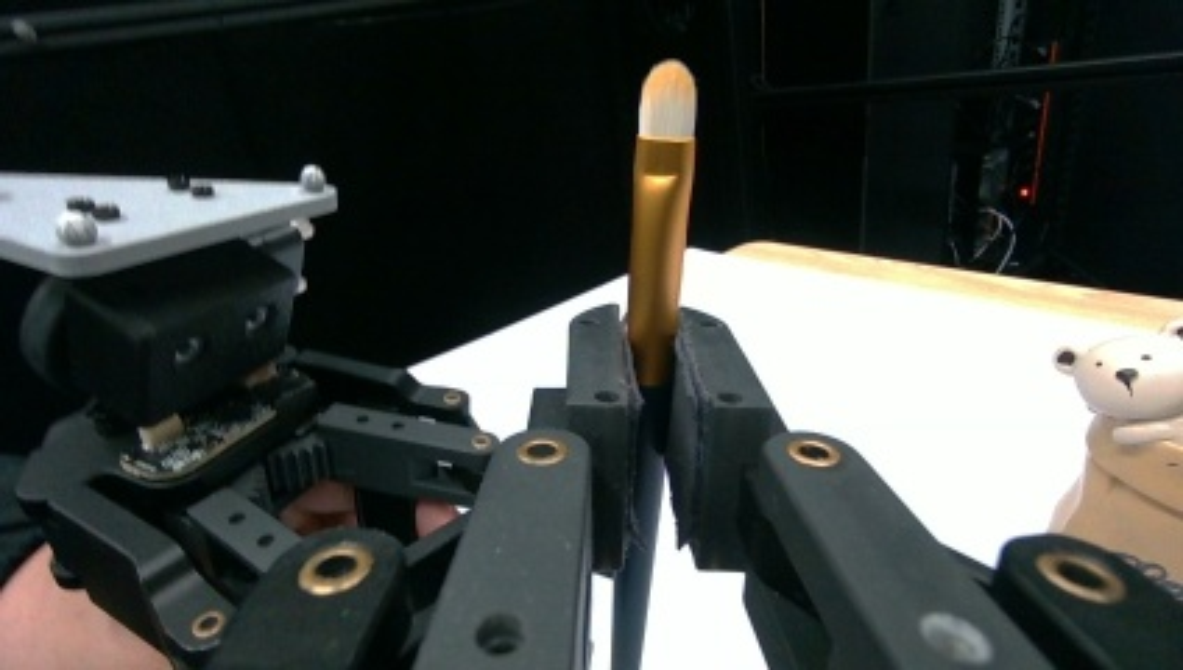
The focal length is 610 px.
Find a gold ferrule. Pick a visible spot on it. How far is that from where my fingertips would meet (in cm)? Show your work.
Where the fingertips would meet: at (638, 370), depth ≈ 11.2 cm
Gold ferrule: at (662, 168), depth ≈ 8.9 cm
Ahead = object depth - fingertip depth = 8.9 - 11.2 = -2.3 cm
Right of the fingertips ≈ 0.2 cm
Down from the fingertips ≈ -3.1 cm
Straight-line distance = √(ahead² + right² + down²) = √((-2.3)² + 0.2² + (-3.1)²) = 3.9 cm
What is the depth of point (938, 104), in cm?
133.9
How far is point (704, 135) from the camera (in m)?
1.48
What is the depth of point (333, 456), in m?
0.17
